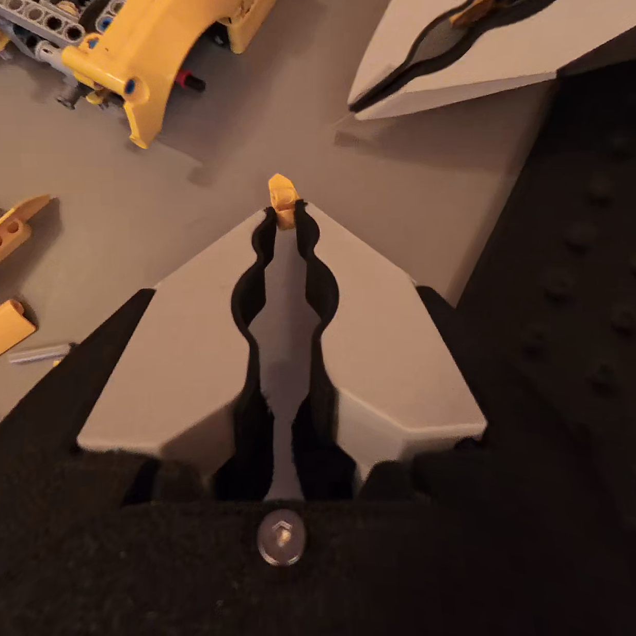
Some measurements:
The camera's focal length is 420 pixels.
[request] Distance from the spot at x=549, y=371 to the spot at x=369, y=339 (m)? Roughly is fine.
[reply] 0.10 metres
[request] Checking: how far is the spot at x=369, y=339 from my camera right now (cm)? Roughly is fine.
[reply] 8 centimetres
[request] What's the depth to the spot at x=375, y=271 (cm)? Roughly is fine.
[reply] 10 centimetres
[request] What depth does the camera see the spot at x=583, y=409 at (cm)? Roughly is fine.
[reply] 16 centimetres
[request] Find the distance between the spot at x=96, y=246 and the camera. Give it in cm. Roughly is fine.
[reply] 16 centimetres
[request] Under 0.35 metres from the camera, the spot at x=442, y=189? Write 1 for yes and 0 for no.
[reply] 1
